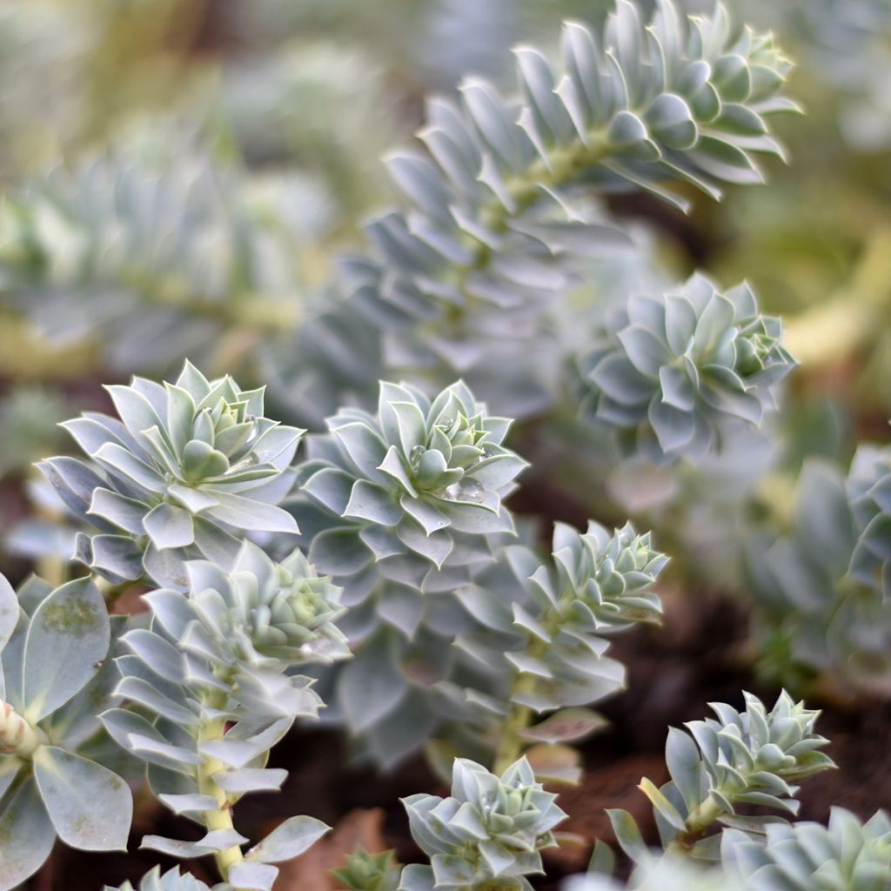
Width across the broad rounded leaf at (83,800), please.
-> 18 mm
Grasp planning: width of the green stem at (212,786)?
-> 5 mm
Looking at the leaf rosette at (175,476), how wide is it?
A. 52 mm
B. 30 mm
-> A. 52 mm
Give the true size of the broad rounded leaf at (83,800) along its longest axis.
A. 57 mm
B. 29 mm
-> B. 29 mm
